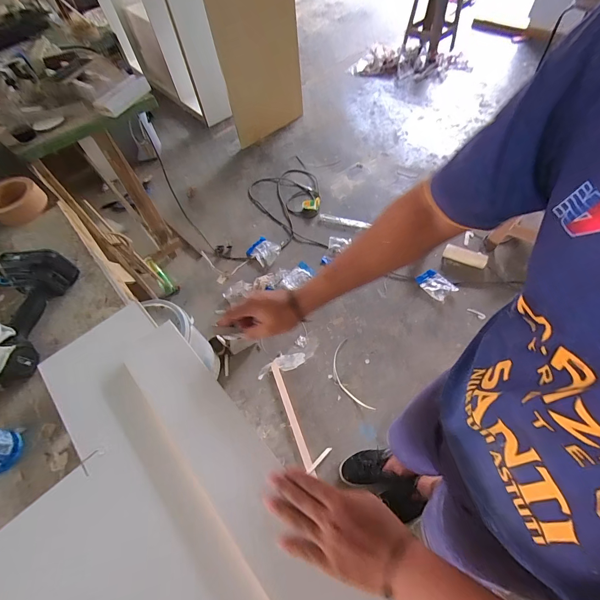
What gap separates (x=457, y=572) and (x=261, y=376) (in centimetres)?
111.5

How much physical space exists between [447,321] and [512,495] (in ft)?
4.198

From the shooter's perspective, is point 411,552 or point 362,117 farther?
point 362,117

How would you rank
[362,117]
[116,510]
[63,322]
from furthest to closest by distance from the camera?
[362,117] > [63,322] > [116,510]

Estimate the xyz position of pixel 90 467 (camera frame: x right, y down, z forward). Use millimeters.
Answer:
(-288, 230, 430)

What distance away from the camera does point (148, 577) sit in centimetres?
36.5

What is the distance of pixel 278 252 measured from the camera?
1719 mm

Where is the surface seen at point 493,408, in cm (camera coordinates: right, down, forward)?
(17.1, 9.6, 27.7)

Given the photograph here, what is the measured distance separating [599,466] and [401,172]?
6.907 ft

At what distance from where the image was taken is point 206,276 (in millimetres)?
1667

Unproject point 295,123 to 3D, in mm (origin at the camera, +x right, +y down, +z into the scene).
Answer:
(-30, -1283, 2278)

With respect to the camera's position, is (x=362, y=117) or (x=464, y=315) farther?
(x=362, y=117)

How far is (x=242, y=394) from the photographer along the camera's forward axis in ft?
4.222

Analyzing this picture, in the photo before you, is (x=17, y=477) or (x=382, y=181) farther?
(x=382, y=181)

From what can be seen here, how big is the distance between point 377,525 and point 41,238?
87.5 centimetres

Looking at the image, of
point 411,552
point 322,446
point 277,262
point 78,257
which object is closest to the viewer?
point 411,552

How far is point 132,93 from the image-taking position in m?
0.975

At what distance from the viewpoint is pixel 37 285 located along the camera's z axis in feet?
1.936

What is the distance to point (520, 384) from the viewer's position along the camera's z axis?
272 mm

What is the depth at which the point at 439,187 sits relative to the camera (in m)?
0.366

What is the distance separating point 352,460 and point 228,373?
1.954 feet

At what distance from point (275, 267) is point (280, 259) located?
0.193ft

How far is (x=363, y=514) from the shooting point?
33.7 centimetres
